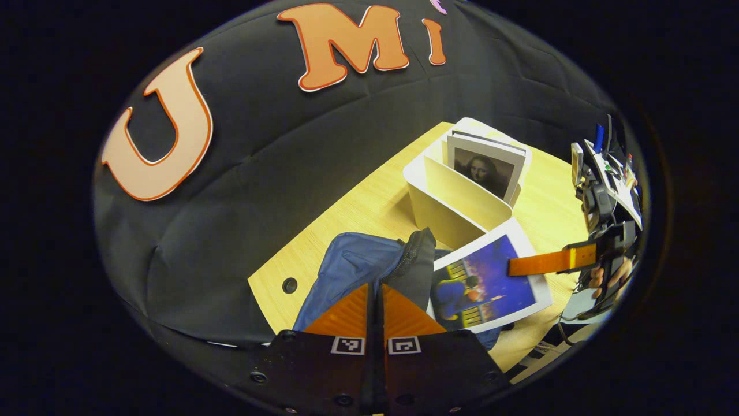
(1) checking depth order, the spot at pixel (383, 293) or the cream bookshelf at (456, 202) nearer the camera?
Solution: The spot at pixel (383, 293).
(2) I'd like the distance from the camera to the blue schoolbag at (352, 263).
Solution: 35.3cm.
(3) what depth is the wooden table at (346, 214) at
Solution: 56.1cm.
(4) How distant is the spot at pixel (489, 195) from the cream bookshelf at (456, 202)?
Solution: 11.8cm.
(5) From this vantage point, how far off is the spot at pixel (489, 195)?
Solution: 30.7cm.
